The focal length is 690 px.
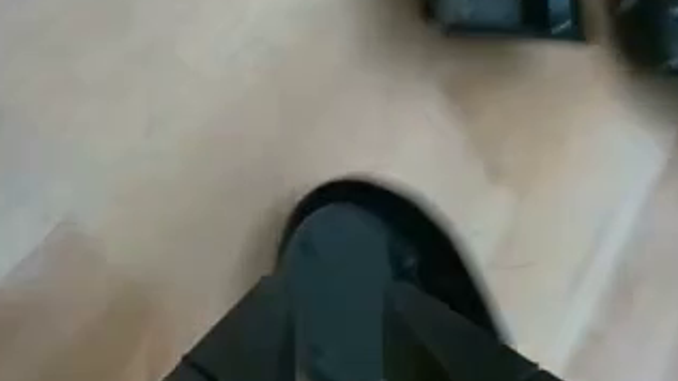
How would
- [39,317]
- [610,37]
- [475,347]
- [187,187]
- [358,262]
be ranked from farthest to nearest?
[610,37] > [358,262] > [187,187] > [39,317] > [475,347]

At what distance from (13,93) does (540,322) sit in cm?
15.3

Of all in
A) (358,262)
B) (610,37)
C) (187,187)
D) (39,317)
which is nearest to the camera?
(39,317)

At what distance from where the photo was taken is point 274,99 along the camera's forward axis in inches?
6.07

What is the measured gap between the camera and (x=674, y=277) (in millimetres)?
250

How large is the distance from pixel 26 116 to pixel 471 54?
122 mm

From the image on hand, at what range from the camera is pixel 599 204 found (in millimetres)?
227

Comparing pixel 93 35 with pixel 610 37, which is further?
pixel 610 37

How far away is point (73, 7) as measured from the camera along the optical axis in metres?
0.13

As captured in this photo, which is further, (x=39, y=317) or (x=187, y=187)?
(x=187, y=187)

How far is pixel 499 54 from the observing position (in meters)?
0.20

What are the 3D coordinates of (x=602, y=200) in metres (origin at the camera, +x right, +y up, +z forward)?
(0.083, -0.003, 0.228)

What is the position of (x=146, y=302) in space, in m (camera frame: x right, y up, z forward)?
(-0.037, -0.022, 0.131)

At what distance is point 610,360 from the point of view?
0.22 meters

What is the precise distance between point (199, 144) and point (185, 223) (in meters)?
0.02

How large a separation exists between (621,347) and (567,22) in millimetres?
103

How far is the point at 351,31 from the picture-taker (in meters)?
0.17

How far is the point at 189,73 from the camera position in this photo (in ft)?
0.47

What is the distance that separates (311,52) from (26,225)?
0.247 ft

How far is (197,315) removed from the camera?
0.14 metres

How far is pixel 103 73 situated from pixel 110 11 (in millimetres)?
13

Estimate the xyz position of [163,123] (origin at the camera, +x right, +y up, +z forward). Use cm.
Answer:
(-3.5, 1.4, 13.7)

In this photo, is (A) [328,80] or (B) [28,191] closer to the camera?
(B) [28,191]
